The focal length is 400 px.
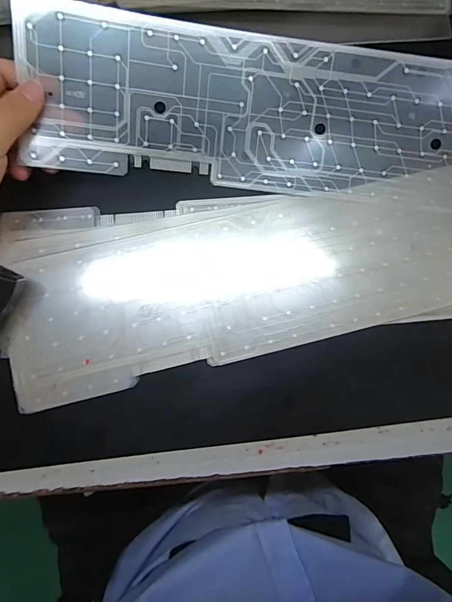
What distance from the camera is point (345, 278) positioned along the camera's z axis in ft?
1.003

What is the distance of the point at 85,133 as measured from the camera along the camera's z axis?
29.6 cm

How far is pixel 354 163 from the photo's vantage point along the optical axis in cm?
30.7

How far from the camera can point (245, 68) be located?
28.8cm

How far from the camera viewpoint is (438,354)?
12.34 inches

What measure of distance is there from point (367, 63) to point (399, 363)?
23.2 cm

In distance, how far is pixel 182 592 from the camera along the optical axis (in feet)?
1.164

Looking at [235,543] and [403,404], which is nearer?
[403,404]

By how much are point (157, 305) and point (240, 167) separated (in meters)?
0.127

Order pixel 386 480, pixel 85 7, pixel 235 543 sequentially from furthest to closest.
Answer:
pixel 386 480
pixel 235 543
pixel 85 7

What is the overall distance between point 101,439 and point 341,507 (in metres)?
0.328

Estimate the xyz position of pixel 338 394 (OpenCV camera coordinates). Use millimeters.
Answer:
(87, 71, 306)

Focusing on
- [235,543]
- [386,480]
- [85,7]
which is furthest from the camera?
[386,480]

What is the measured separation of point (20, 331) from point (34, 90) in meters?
0.172

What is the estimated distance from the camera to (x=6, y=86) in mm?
278

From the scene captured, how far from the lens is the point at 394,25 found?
0.331m

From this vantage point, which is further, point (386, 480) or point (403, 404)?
point (386, 480)

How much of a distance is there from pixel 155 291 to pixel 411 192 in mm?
219

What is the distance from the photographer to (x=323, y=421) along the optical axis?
0.991 ft

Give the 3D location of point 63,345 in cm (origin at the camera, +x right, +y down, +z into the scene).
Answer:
(-12.0, 3.2, 30.7)

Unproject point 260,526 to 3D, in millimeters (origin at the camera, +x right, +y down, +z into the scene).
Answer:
(32, 196, 362)

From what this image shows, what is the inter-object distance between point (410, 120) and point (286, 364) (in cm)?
21.4

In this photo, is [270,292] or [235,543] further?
[235,543]
